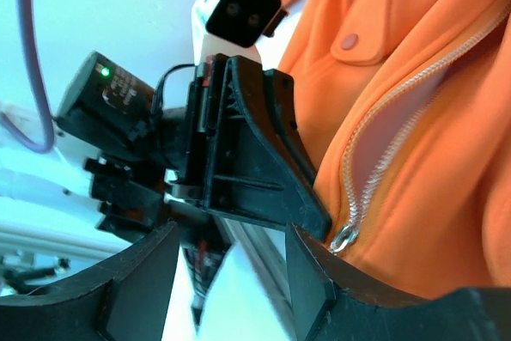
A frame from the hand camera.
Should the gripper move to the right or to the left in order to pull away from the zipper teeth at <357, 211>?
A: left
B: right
A
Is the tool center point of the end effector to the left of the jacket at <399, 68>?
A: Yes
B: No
A
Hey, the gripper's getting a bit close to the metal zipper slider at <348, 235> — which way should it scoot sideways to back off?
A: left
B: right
A
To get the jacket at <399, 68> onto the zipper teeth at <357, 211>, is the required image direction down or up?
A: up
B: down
B
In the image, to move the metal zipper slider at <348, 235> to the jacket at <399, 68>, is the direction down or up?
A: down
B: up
B
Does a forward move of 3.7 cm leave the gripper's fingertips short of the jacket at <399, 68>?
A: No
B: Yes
B
